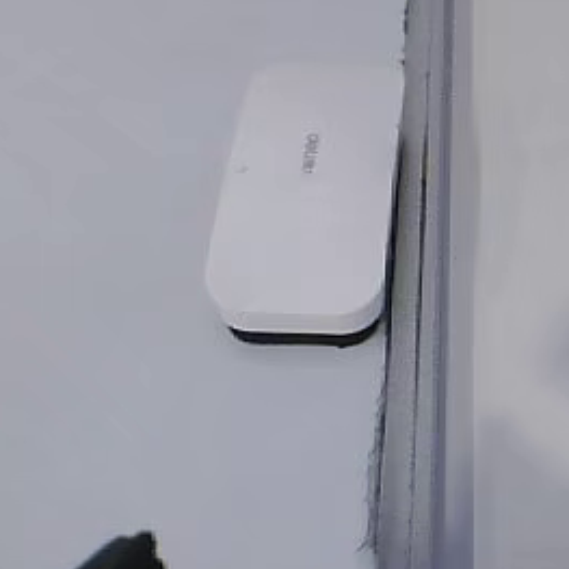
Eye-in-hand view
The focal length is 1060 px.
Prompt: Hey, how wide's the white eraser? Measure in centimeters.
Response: 6.2

